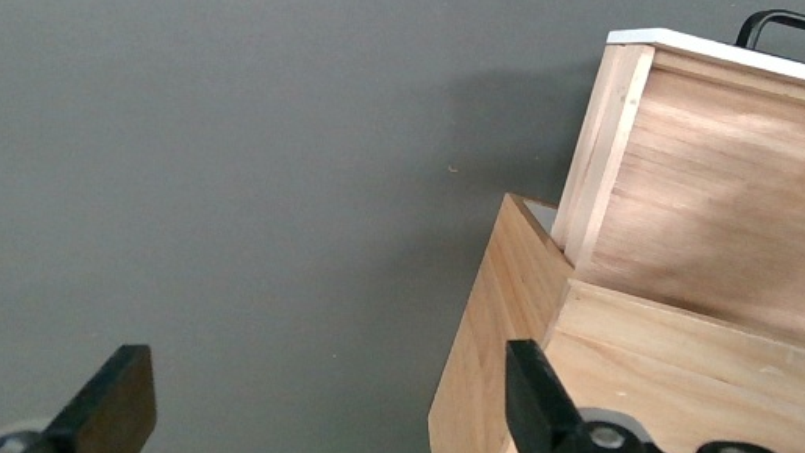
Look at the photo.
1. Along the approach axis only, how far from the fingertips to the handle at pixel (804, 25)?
24.4cm
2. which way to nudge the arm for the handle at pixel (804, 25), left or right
right
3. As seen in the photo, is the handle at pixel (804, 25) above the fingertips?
yes
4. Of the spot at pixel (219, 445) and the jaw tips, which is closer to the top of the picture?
the jaw tips
